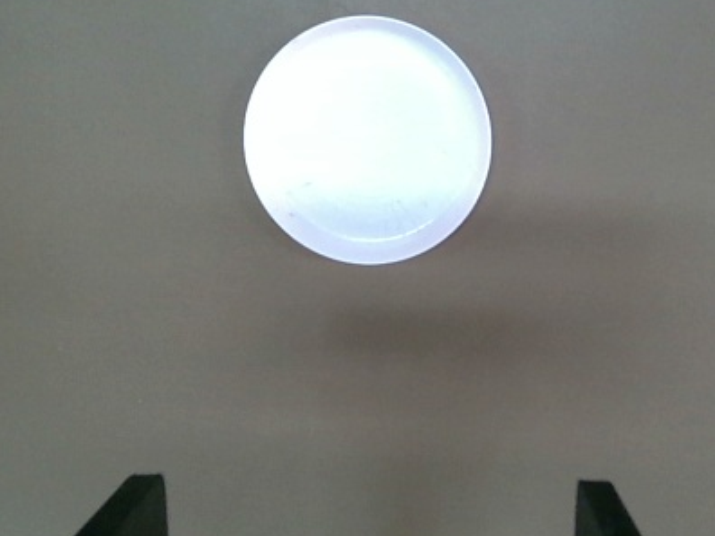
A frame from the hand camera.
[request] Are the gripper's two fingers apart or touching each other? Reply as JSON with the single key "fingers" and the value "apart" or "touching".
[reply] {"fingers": "apart"}
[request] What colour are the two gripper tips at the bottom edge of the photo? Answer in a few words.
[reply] Black or very dark
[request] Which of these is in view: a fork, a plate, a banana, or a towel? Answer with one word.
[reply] plate
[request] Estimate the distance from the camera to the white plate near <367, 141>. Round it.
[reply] 21 inches
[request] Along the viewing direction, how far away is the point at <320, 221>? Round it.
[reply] 22 inches
